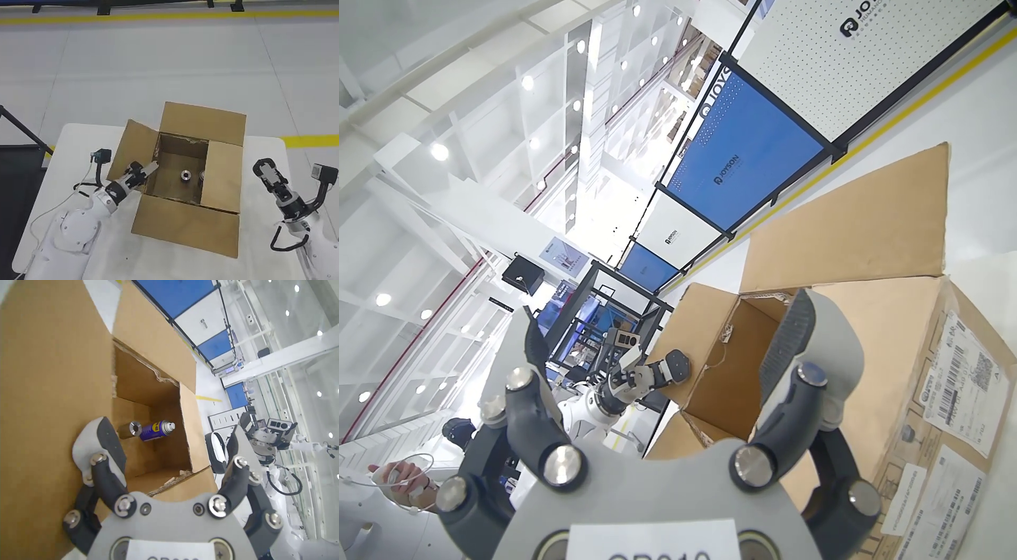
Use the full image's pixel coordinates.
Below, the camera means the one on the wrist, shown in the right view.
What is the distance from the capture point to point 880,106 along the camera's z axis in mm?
1369

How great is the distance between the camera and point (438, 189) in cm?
323.4

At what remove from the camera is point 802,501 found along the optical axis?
18.5cm

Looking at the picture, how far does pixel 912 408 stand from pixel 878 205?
185 mm

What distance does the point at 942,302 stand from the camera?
0.177 m

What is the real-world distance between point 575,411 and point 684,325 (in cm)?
25.2

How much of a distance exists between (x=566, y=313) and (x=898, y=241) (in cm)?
96.5

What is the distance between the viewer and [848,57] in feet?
4.109

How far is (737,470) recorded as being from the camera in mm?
55

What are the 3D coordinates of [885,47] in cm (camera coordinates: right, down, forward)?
(111.2, -116.5, 115.7)

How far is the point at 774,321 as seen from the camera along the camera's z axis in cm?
46.4

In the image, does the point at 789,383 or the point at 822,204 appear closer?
the point at 789,383

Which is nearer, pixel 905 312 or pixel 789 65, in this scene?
pixel 905 312

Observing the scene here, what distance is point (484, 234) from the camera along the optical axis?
3277mm

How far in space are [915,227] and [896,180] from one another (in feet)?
0.194

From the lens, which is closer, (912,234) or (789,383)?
(789,383)

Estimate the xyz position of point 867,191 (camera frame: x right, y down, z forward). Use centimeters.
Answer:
(21.2, -8.9, 26.3)

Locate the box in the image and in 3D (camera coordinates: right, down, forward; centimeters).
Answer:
[894,329], at (17.6, 4.3, 19.0)
